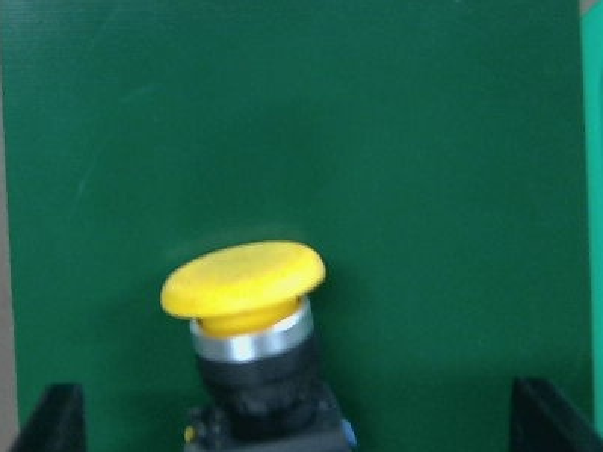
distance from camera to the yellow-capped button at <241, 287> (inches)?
6.0
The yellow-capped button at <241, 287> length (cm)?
3.7
